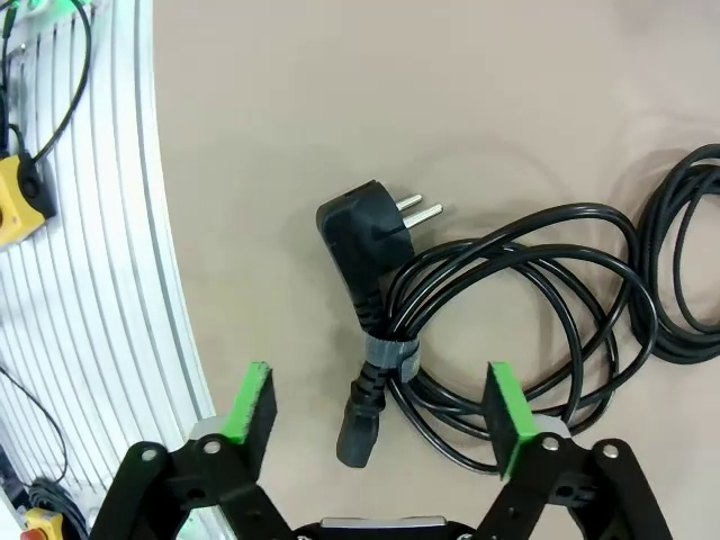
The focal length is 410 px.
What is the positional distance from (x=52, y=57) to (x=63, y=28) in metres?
0.04

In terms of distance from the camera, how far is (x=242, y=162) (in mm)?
179

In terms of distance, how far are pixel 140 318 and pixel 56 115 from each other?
0.788ft

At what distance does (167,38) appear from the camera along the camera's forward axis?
166mm

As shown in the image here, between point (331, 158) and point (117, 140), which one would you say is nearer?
point (331, 158)

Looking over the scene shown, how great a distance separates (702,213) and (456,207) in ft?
0.47

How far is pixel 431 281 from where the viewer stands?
168mm

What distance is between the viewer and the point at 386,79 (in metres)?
0.17

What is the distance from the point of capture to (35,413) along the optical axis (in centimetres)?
42.1

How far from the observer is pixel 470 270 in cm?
16.9

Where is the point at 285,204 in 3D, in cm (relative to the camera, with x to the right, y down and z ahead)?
(-3.5, -3.3, 18.2)

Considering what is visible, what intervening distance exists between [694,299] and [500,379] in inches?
6.12

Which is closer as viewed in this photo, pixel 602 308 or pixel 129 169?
pixel 602 308

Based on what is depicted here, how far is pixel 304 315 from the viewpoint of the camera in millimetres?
195

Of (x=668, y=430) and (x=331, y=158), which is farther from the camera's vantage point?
(x=668, y=430)

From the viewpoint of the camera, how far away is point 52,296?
372 mm

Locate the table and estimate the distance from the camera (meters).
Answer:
(338,101), 0.170 meters

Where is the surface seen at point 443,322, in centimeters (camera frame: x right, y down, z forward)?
(3.9, 2.1, 19.0)
